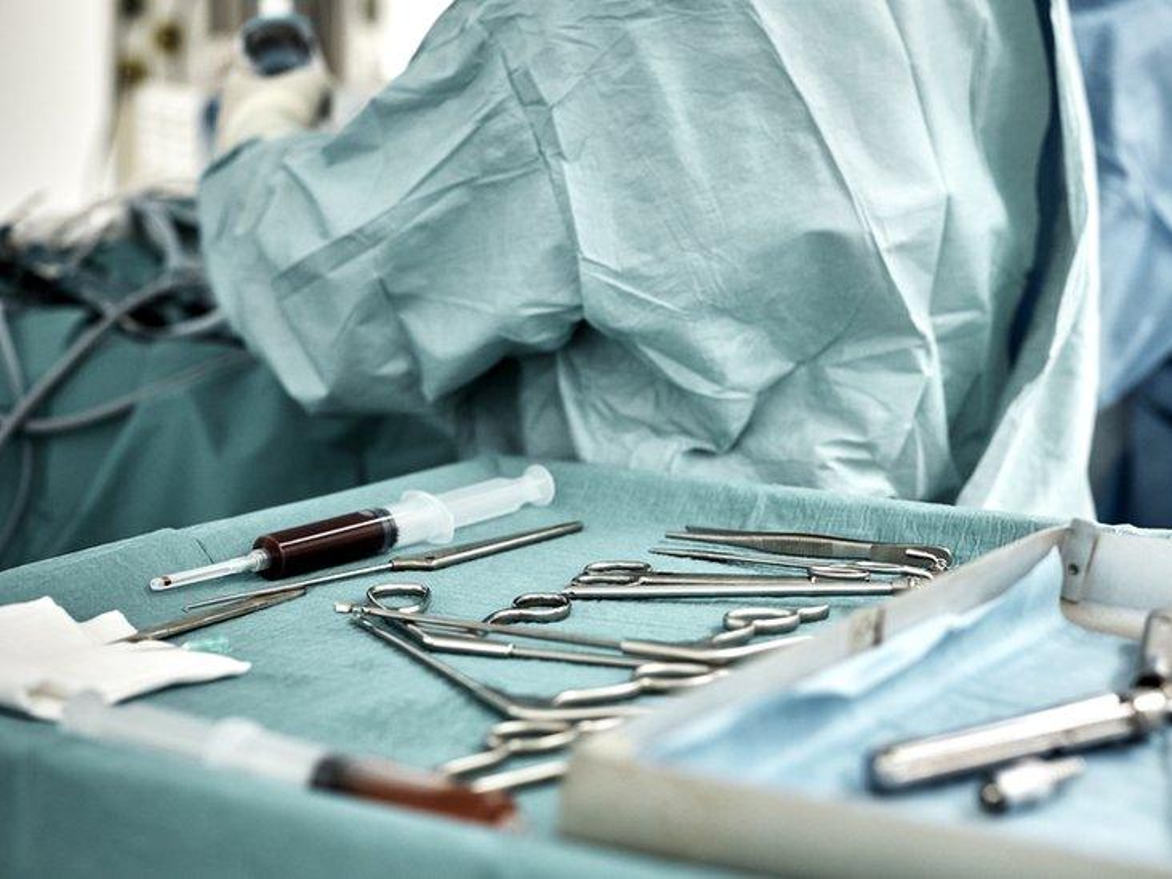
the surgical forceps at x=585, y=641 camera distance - 0.93 m
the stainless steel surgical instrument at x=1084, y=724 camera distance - 0.81 m
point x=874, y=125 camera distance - 1.15 m
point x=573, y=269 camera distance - 1.17 m
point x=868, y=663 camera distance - 0.83 m
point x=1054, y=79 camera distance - 1.26 m
